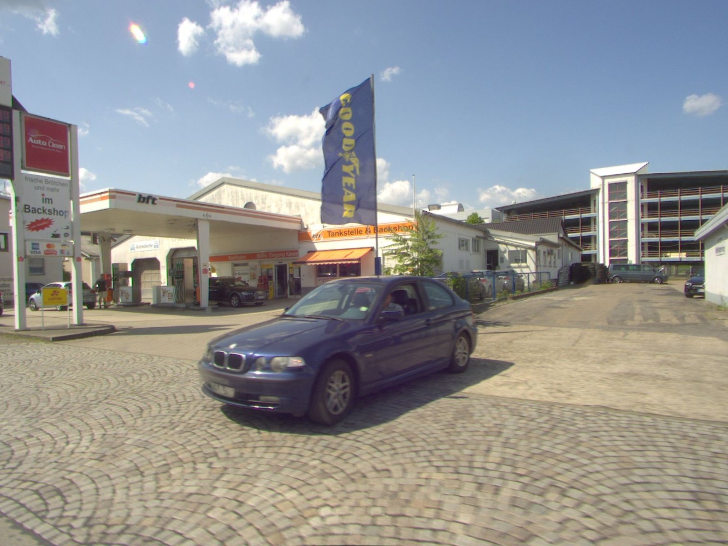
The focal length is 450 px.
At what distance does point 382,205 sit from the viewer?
2468cm

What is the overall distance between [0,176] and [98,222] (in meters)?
10.7

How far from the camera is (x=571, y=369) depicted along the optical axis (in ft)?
22.3

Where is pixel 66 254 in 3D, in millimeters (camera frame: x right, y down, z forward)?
(-9086, -549, 13266)

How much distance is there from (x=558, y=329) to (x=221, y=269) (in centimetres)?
2489

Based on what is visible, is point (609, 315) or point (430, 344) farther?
point (609, 315)

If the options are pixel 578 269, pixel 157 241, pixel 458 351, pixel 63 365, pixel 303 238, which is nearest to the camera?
pixel 458 351

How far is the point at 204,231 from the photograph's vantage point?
21566 millimetres

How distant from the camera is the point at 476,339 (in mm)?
6743

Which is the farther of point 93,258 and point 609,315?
point 93,258

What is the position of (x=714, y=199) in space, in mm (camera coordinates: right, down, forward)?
(47628, -9688, 63094)

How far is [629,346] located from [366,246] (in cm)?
1730

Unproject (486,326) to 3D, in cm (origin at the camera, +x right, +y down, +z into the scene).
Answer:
(346, 147, 1286)

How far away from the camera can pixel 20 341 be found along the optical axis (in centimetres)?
1052

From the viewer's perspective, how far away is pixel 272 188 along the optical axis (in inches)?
1138

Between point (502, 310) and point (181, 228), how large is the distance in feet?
60.8

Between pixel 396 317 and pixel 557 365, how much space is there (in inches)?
139

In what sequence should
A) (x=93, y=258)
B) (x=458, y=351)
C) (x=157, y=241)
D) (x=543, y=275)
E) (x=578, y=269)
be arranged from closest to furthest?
(x=458, y=351), (x=543, y=275), (x=157, y=241), (x=578, y=269), (x=93, y=258)

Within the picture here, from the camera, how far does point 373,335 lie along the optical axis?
4.82 metres

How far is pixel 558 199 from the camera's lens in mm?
73010

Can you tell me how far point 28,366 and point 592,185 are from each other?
78.3 metres

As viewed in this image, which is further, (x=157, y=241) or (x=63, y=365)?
(x=157, y=241)

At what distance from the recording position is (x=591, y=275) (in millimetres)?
43408
